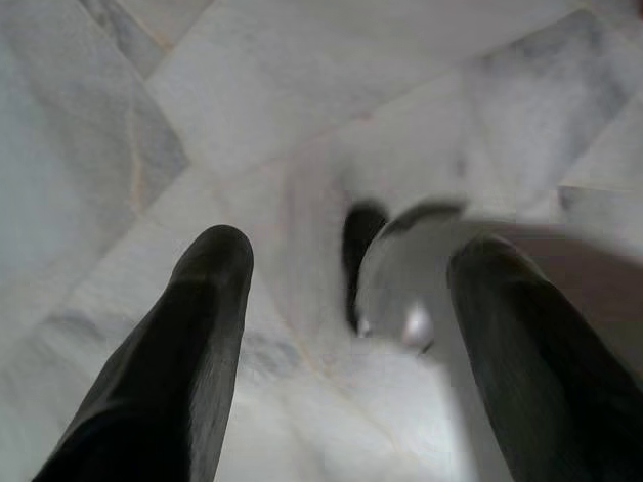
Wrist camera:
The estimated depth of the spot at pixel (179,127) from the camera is 59 centimetres.
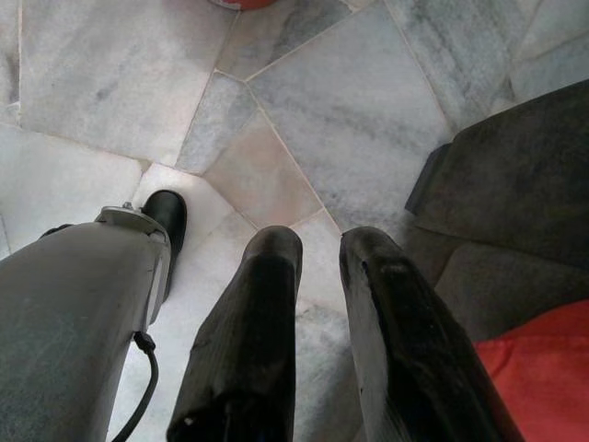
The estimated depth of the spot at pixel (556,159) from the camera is 40 centimetres.
